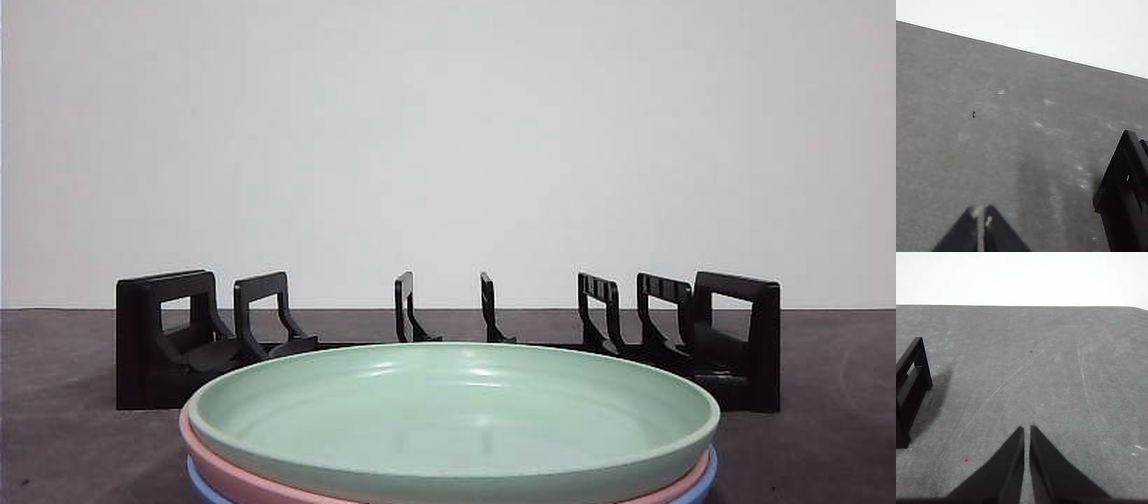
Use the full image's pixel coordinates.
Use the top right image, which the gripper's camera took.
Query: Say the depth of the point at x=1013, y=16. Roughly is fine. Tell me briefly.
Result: 0.70 m, roughly.
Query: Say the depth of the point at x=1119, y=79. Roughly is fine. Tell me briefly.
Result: 0.72 m, roughly.
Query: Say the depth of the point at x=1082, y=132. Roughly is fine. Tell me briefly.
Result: 0.51 m, roughly.
